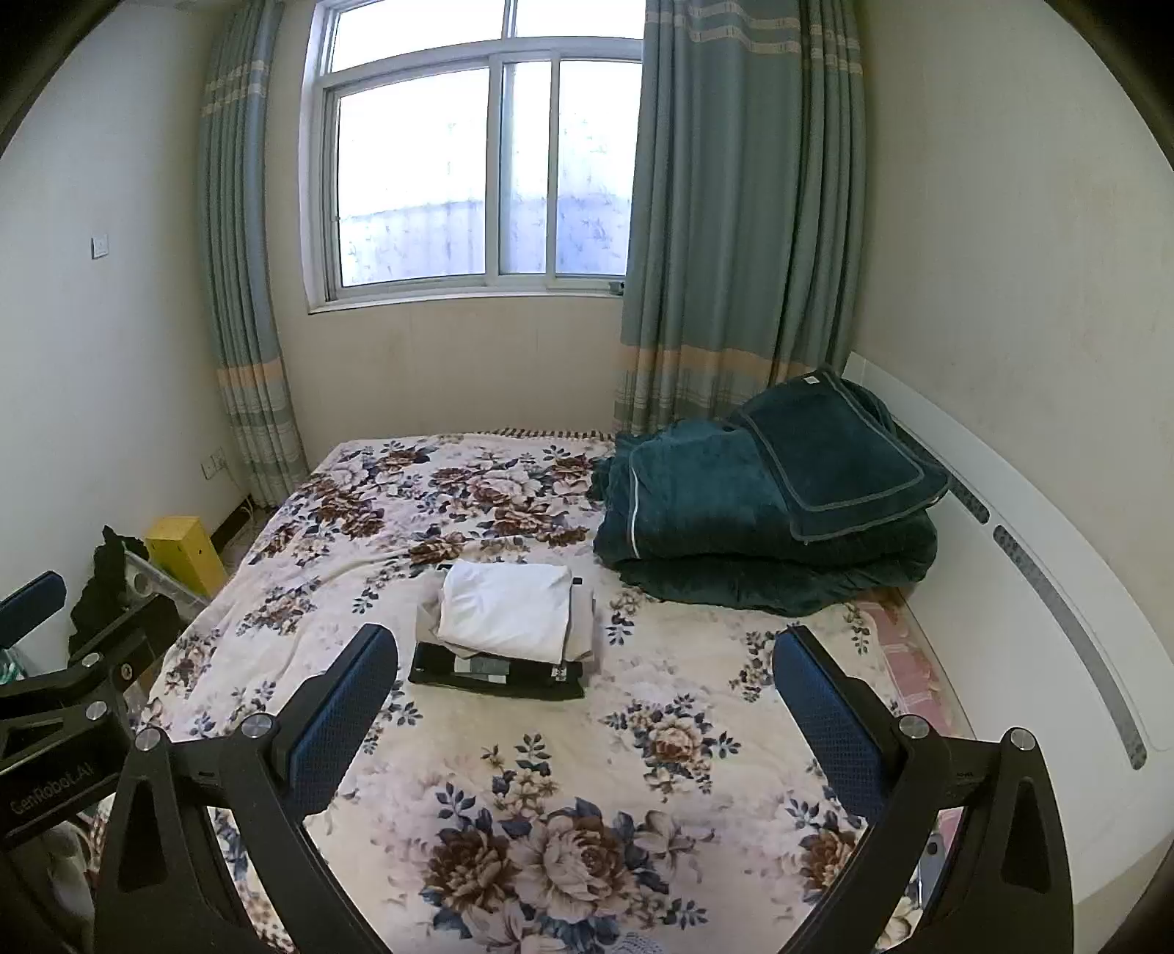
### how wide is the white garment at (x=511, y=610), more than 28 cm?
No

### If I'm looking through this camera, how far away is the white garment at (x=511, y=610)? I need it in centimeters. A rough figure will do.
74 cm, roughly.

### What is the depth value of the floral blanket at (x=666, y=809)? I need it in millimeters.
Its depth is about 605 mm.

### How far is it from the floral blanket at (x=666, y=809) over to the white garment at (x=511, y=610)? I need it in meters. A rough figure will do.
I'd say 0.44 m.

